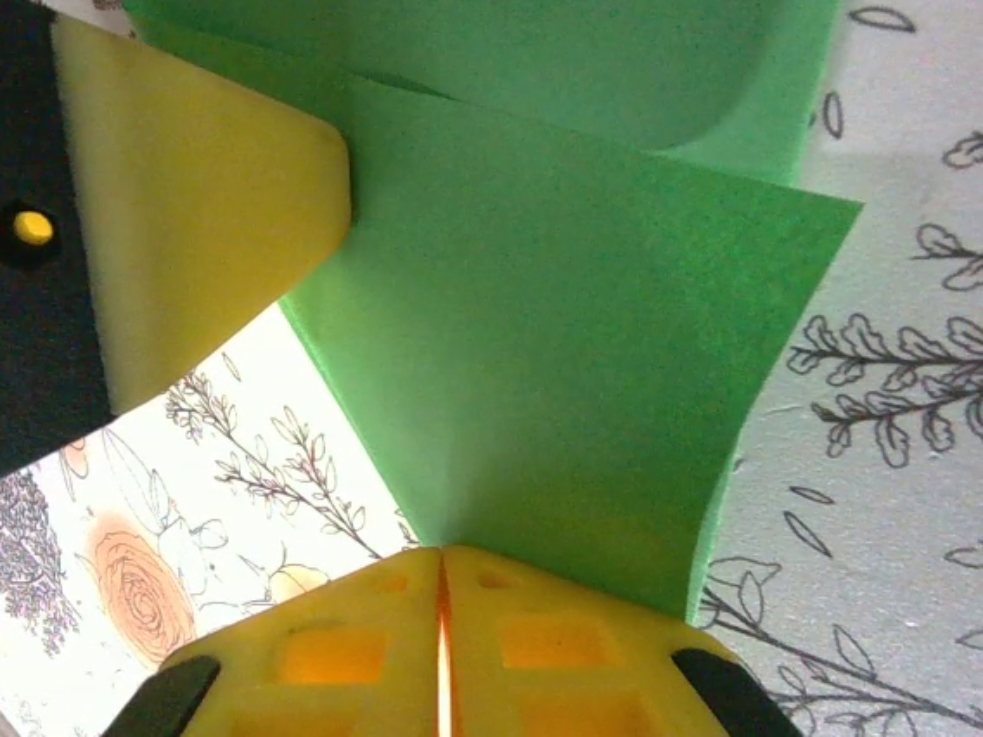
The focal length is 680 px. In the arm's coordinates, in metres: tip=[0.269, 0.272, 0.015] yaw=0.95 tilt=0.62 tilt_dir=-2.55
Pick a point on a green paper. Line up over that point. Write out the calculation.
Green paper: at (551, 317)
Where the gripper would land: (458, 564)
Gap right in the picture: about 0.016 m
Gap up in the picture: about 0.038 m
Picture right, in the arm's axes = (cos(yaw), sin(yaw)) = (cos(0.95), sin(0.95)) = (0.582, 0.813)
Picture up, in the arm's axes = (-sin(yaw), cos(yaw)) = (-0.813, 0.582)
Move = gap right * picture right + gap up * picture up = 0.016 * (0.582, 0.813) + 0.038 * (-0.813, 0.582) = (-0.022, 0.035) m
Target = tip + move = (0.269, 0.272) + (-0.022, 0.035) = (0.247, 0.307) m
Distance to move = sqrt((-0.022)^2 + 0.035^2) = 0.041 m
Lined up before the move (within 0.02 m)? 0.041 >= 0.02, so no
